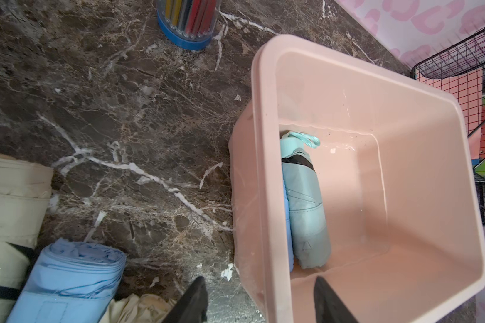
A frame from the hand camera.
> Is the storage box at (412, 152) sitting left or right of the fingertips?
Right.
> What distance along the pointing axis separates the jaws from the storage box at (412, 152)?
206 millimetres.
